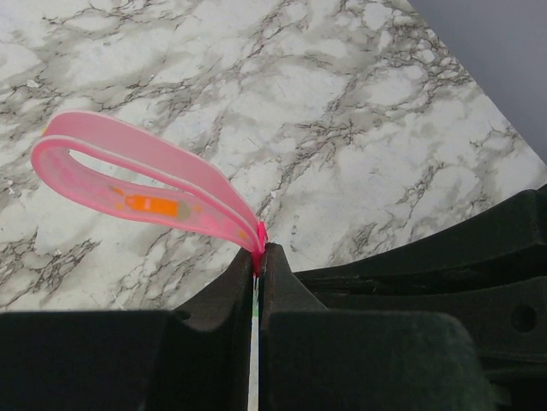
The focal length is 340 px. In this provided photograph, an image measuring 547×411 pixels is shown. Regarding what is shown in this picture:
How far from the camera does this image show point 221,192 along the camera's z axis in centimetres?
11.7

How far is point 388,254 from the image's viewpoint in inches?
5.63

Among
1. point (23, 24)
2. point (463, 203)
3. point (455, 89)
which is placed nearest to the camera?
point (23, 24)

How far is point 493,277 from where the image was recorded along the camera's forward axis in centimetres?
10.8

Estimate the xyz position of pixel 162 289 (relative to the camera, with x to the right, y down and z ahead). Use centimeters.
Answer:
(-11.1, 8.4, 33.6)

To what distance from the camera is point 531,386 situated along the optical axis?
0.116m

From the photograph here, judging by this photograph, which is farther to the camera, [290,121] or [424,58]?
[424,58]

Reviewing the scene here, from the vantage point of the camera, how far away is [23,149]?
1.115 ft

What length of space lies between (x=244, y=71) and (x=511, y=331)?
0.400 metres

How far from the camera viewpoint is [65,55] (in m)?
0.375

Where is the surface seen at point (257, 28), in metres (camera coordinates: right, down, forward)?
(-0.021, -0.232, 0.444)

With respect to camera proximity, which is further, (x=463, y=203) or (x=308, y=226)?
(x=463, y=203)

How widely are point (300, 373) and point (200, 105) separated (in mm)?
400

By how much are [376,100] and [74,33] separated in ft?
1.243

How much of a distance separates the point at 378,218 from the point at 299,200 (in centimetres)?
10.3

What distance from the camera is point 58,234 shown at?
327 mm

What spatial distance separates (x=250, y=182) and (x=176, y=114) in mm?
115

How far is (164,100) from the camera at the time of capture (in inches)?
15.27

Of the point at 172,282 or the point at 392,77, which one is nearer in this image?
the point at 172,282

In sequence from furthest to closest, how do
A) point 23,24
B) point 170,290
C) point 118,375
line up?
point 23,24 → point 170,290 → point 118,375

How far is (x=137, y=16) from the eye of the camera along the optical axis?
40.8 centimetres

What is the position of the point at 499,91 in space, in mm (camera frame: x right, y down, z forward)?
(356, -179, 523)

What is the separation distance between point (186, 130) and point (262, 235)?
0.933 feet
